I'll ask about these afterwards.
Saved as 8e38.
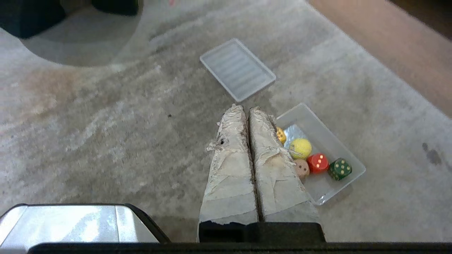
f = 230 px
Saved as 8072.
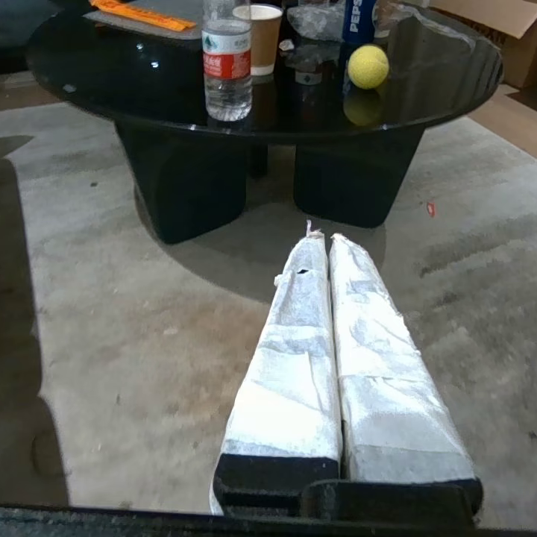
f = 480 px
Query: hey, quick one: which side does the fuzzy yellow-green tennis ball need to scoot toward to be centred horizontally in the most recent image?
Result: left
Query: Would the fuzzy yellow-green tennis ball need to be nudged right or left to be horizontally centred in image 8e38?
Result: left
